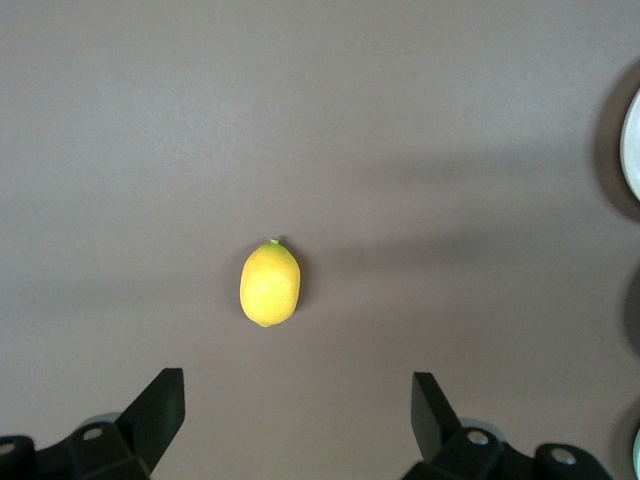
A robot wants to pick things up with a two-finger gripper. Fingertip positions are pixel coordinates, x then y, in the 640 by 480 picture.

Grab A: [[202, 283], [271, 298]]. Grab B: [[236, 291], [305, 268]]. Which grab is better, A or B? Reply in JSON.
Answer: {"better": "B", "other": "finger_hits_object"}

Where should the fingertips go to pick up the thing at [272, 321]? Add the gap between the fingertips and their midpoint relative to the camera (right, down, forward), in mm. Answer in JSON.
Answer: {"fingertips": [[234, 280], [309, 282]], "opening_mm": 80, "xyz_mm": [-54, 39, 413]}

